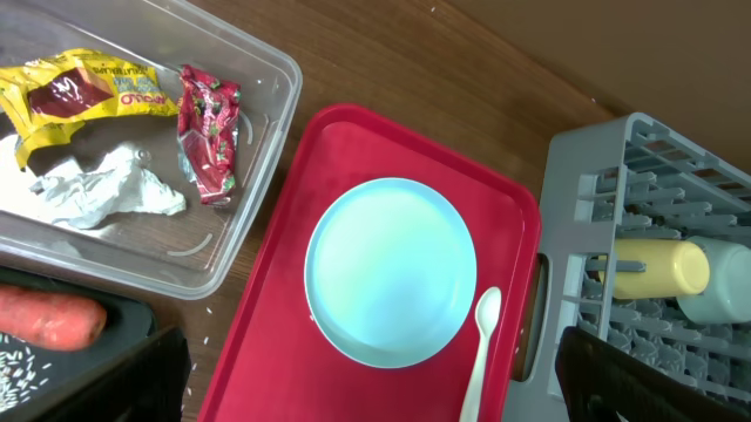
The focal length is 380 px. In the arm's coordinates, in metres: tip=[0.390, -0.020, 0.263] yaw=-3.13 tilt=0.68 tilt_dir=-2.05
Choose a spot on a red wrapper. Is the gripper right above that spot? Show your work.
Red wrapper: pixel (210, 134)
Going straight down, the gripper lands at: (265, 284)
Gap right in the picture ≈ -0.055 m
Gap up in the picture ≈ 0.129 m
Picture right, in the arm's axes = (cos(yaw), sin(yaw)) = (cos(-3.13), sin(-3.13)) = (-1.000, -0.012)
Picture up, in the arm's axes = (-sin(yaw), cos(yaw)) = (0.012, -1.000)
Move = gap right * picture right + gap up * picture up = -0.055 * (-1.000, -0.012) + 0.129 * (0.012, -1.000) = (0.057, -0.128) m
Target = tip + move = (0.390, -0.020) + (0.057, -0.128) = (0.447, -0.148) m
Length of the move = sqrt(0.057^2 + (-0.128)^2) = 0.140 m
Lined up (within 0.02 m)? 0.140 >= 0.02, so no
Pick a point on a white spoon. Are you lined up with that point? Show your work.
White spoon: pixel (481, 345)
Going straight down, the gripper lands at: (265, 284)
Gap right in the picture ≈ 0.232 m
Gap up in the picture ≈ -0.067 m
Picture right, in the arm's axes = (cos(yaw), sin(yaw)) = (cos(-3.13), sin(-3.13)) = (-1.000, -0.012)
Picture up, in the arm's axes = (-sin(yaw), cos(yaw)) = (0.012, -1.000)
Move = gap right * picture right + gap up * picture up = 0.232 * (-1.000, -0.012) + (-0.067) * (0.012, -1.000) = (-0.233, 0.064) m
Target = tip + move = (0.390, -0.020) + (-0.233, 0.064) = (0.157, 0.044) m
Length of the move = sqrt((-0.233)^2 + 0.064^2) = 0.242 m
Lined up (within 0.02 m)? 0.242 >= 0.02, so no
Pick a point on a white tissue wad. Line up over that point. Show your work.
White tissue wad: pixel (106, 192)
Going straight down, the gripper lands at: (265, 284)
Gap right in the picture ≈ -0.126 m
Gap up in the picture ≈ 0.072 m
Picture right, in the arm's axes = (cos(yaw), sin(yaw)) = (cos(-3.13), sin(-3.13)) = (-1.000, -0.012)
Picture up, in the arm's axes = (-sin(yaw), cos(yaw)) = (0.012, -1.000)
Move = gap right * picture right + gap up * picture up = -0.126 * (-1.000, -0.012) + 0.072 * (0.012, -1.000) = (0.127, -0.070) m
Target = tip + move = (0.390, -0.020) + (0.127, -0.070) = (0.517, -0.090) m
Length of the move = sqrt(0.127^2 + (-0.070)^2) = 0.145 m
Already lined up (within 0.02 m)? 0.145 >= 0.02, so no
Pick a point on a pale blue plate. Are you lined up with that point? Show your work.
Pale blue plate: pixel (391, 270)
Going straight down, the gripper lands at: (265, 284)
Gap right in the picture ≈ 0.125 m
Gap up in the picture ≈ 0.015 m
Picture right, in the arm's axes = (cos(yaw), sin(yaw)) = (cos(-3.13), sin(-3.13)) = (-1.000, -0.012)
Picture up, in the arm's axes = (-sin(yaw), cos(yaw)) = (0.012, -1.000)
Move = gap right * picture right + gap up * picture up = 0.125 * (-1.000, -0.012) + 0.015 * (0.012, -1.000) = (-0.125, -0.017) m
Target = tip + move = (0.390, -0.020) + (-0.125, -0.017) = (0.265, -0.037) m
Length of the move = sqrt((-0.125)^2 + (-0.017)^2) = 0.126 m
Lined up (within 0.02 m)? 0.126 >= 0.02, so no
